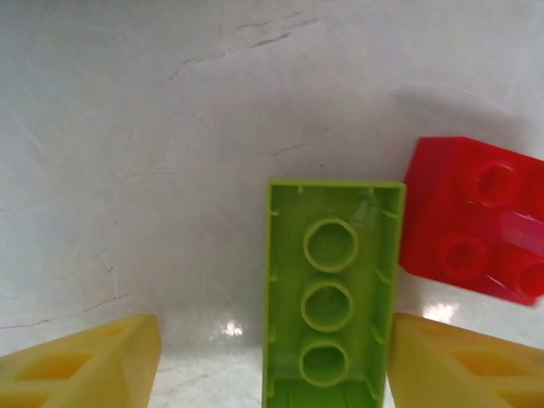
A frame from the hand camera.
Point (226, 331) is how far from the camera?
9.8 centimeters
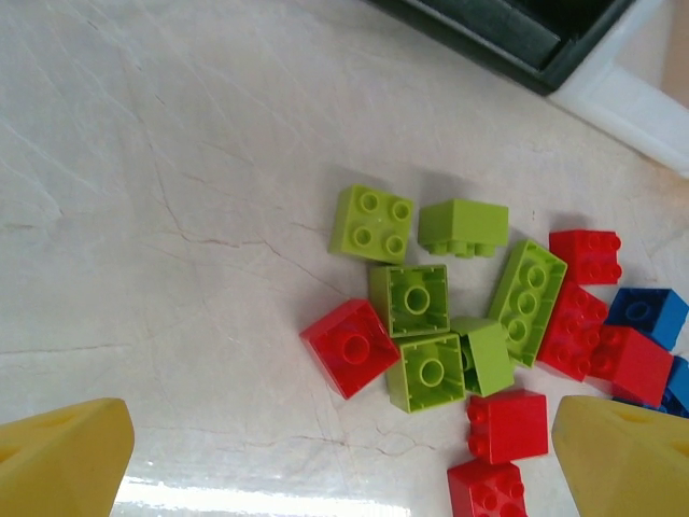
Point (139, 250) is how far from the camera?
17.7 centimeters
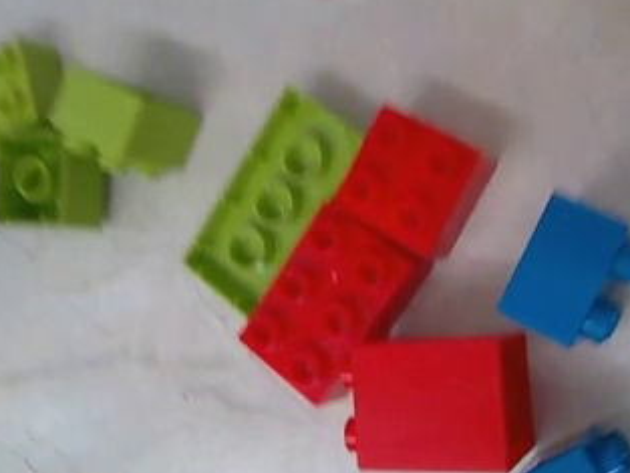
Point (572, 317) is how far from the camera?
17.7 centimeters
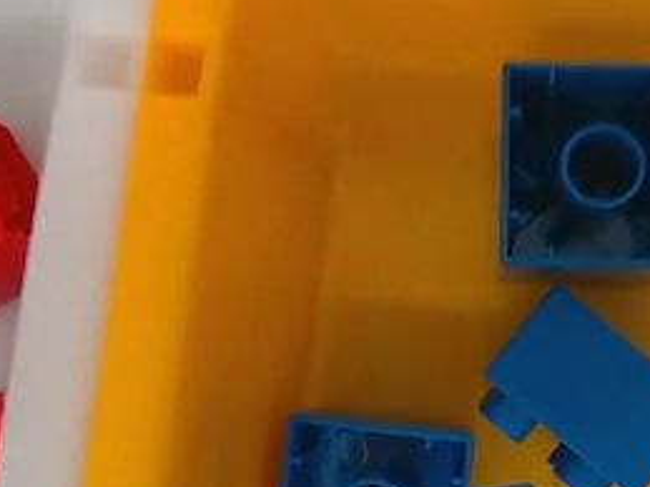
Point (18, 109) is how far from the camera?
20.9 centimeters
